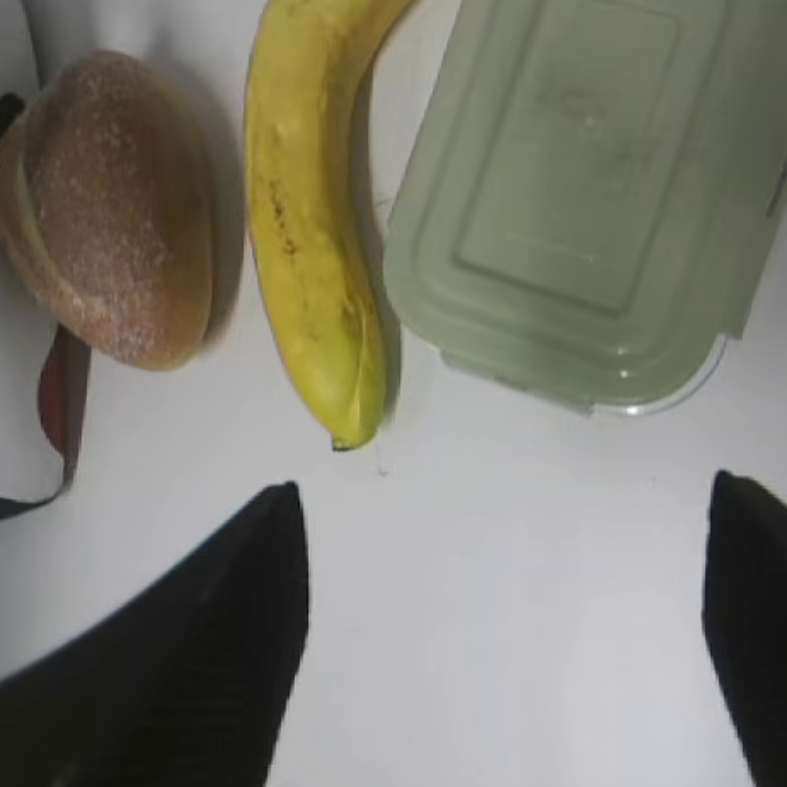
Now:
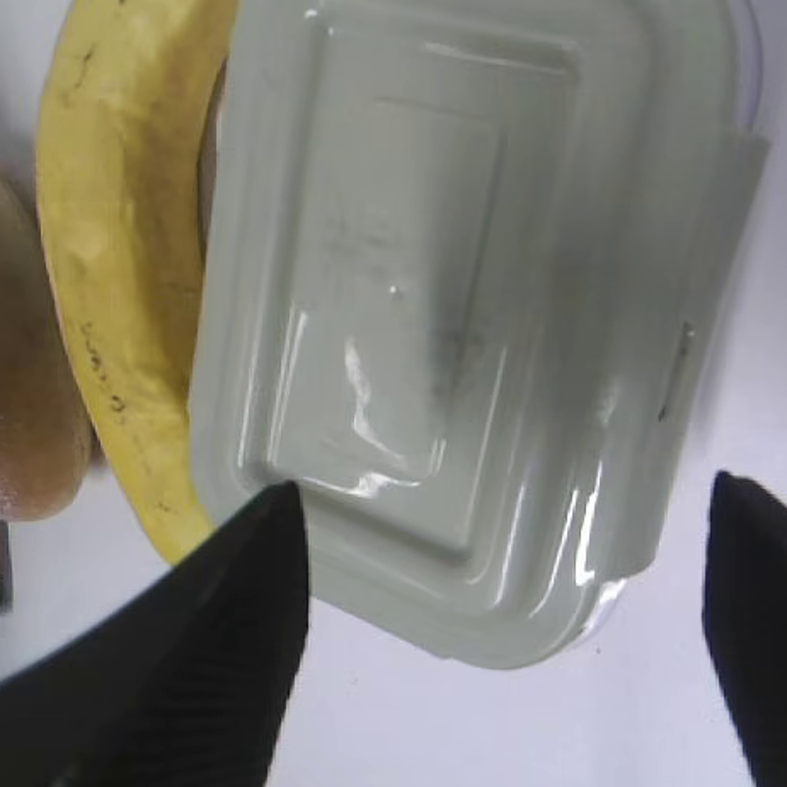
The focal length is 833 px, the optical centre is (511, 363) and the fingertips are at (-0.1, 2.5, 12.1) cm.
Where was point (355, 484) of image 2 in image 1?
[534, 267]
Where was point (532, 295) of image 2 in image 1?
[690, 127]
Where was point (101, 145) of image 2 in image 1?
[312, 49]
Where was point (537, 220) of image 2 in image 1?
[698, 78]
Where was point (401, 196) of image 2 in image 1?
[602, 60]
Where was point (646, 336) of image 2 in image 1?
[761, 160]
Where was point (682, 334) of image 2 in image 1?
[785, 162]
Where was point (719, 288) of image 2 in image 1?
out of view
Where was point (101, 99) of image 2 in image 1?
[321, 14]
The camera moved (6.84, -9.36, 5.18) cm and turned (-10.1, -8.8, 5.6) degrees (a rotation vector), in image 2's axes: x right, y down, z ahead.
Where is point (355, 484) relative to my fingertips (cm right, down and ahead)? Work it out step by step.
Same point in image 1: (534, 267)
Lens distortion: small
Without the rotation = (534, 267) rotated by (10.1, 8.8, -5.6) degrees = (650, 102)
Parallax in y = 102 − 484 = -382 px
Pixels from centre = 102 − 363 = -261 px
Depth = (focal length × move down − pixels from centre × move ahead) / parallax = (833 × (-9.36) − (-261) × 5.18) / (-382) = (-7796.88 − (-1351.98)) / (-382) = -6444.9 / (-382) = 16.9 cm
Right of the camera = (x − centre x) × depth / focal length = (355 − 511) × 16.9 / 833 = -3.2 cm
Down from the camera = (y − centre y) × depth / focal length = (484 − 363) × 16.9 / 833 = 2.5 cm
From the fingertips = (right, down, depth) − fingertips = (-3.2, 2.5, 16.9) − (-0.1, 2.5, 12.1) = (-3.1, 0.0, 4.8) cm
Between the fingers? no
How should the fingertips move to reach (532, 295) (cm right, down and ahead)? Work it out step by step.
Same point in image 1: (690, 127)
Lens distortion: small
Without the rotation = (690, 127) rotated by (10.1, 8.8, -5.6) degrees = (813, -83)
Parallax in y = -83 − 295 = -378 px
Pixels from centre = -83 − 363 = -446 px
Depth = (focal length × move down − pixels from centre × move ahead) / parallax = (833 × (-9.36) − (-446) × 5.18) / (-378) = (-7796.88 − (-2310.28)) / (-378) = -5486.6 / (-378) = 14.5 cm
Right of the camera = (x − centre x) × depth / focal length = (532 − 511) × 14.5 / 833 = 0.4 cm
Down from the camera = (y − centre y) × depth / focal length = (295 − 363) × 14.5 / 833 = -1.2 cm
From the fingertips = (right, down, depth) − fingertips = (0.4, -1.2, 14.5) − (-0.1, 2.5, 12.1) = (0.5, -3.7, 2.4) cm
Between the fingers? no
